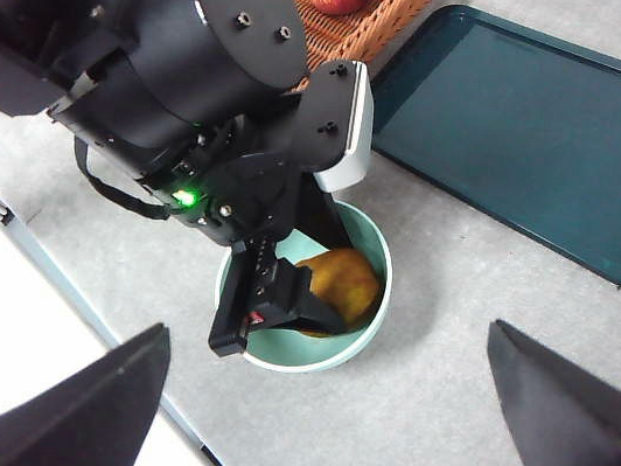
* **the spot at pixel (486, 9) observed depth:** 46.6 cm
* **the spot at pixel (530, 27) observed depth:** 44.3 cm
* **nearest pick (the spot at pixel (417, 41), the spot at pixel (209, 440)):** the spot at pixel (209, 440)
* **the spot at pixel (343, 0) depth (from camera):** 46.2 cm
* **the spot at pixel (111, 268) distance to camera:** 46.5 cm
